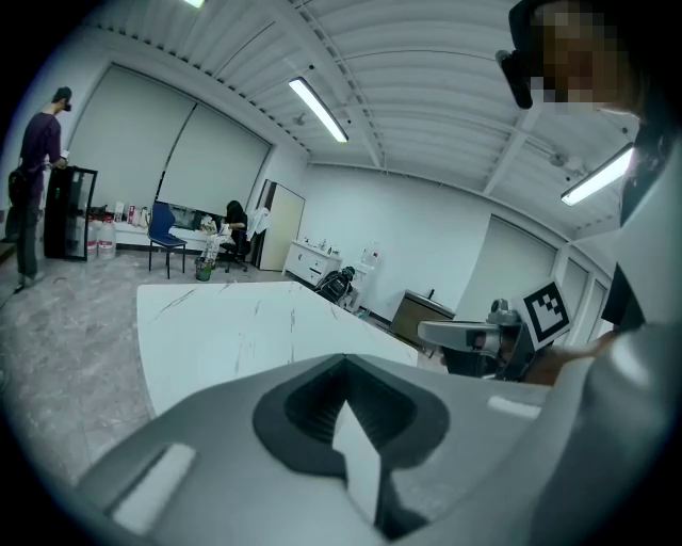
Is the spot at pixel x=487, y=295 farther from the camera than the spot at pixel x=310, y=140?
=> No
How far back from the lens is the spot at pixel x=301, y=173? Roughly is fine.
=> ~3.7m
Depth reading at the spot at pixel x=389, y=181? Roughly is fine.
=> ~2.8m
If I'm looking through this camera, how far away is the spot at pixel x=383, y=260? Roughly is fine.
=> ~2.9m
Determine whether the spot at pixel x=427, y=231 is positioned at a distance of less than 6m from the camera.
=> Yes
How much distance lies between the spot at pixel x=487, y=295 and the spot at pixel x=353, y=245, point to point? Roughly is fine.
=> ~2.6m
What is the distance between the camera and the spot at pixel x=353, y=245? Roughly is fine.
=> ~3.2m
